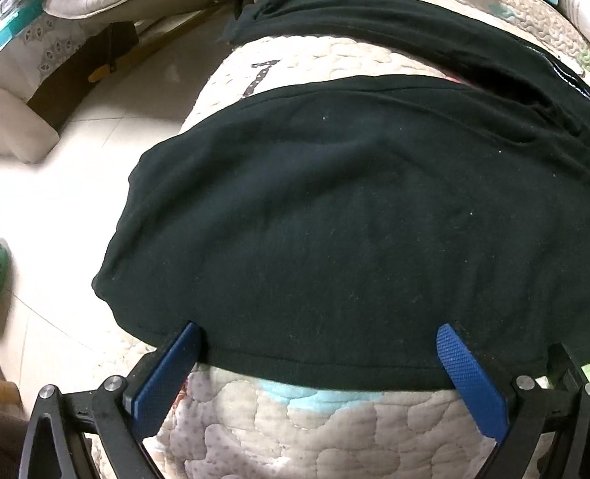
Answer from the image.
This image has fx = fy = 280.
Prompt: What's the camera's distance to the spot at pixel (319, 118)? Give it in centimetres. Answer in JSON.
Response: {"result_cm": 14.2}

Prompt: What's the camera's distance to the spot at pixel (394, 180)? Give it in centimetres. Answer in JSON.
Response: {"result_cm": 12.5}

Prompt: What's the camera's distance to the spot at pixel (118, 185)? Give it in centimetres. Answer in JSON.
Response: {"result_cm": 57.5}

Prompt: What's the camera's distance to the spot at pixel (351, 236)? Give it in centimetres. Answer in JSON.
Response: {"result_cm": 11.7}

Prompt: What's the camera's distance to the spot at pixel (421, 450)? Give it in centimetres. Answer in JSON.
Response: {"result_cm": 8.2}

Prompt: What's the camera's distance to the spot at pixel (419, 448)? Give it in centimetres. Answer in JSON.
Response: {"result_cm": 8.2}

